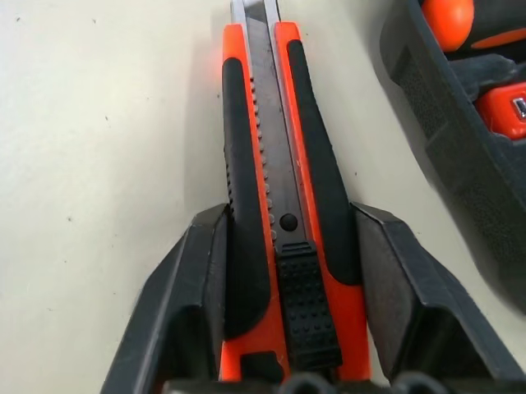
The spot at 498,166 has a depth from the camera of 85 mm.
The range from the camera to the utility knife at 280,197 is 92 mm.
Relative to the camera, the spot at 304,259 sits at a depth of 83 mm.
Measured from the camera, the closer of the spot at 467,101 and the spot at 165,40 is the spot at 467,101.
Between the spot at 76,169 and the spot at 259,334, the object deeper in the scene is the spot at 76,169.
